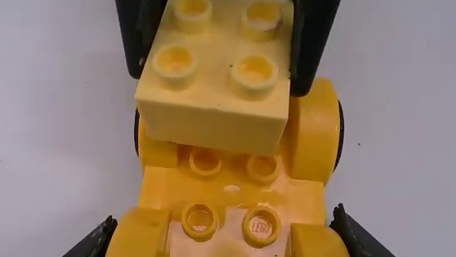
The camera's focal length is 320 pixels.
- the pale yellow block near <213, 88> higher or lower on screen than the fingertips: higher
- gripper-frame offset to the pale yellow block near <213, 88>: right: 0 millimetres, up: 49 millimetres, back: 5 millimetres
